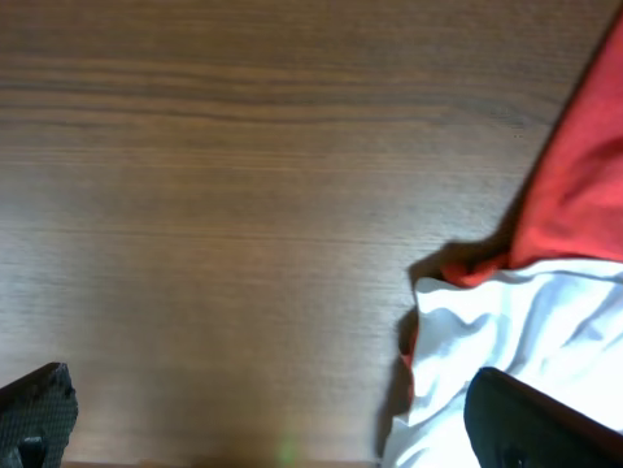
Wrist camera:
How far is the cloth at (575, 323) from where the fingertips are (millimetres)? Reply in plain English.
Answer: The cloth at (575, 323) sits 242mm from the gripper's fingertips.
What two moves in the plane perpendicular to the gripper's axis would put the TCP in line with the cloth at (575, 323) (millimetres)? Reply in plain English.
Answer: The in-plane displacement from the gripper axis to the cloth at (575, 323) amounts to 183mm to the right and 83mm down.
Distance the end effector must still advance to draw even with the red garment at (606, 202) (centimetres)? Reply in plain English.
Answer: The approach-axis offset between the TCP and the red garment at (606, 202) is 14.2cm.
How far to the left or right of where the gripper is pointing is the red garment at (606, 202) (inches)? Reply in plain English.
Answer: Relative to the jaws, the side-to-side position of the red garment at (606, 202) is 7.2in to the right.
